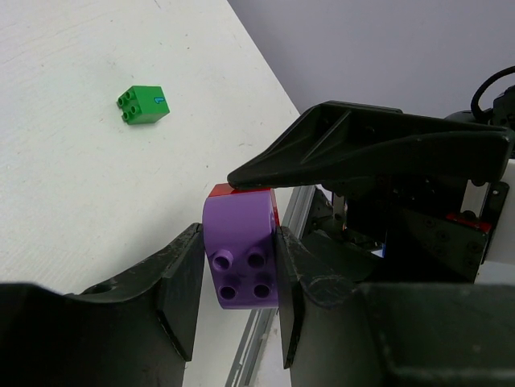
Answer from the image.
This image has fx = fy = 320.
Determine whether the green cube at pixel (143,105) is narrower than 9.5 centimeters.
Yes.
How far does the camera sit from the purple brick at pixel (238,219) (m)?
Approx. 0.145 meters.
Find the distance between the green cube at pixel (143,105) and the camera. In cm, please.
Approx. 33.8 centimeters.
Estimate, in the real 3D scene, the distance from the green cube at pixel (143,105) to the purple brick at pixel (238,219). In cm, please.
Approx. 24.7 centimeters.
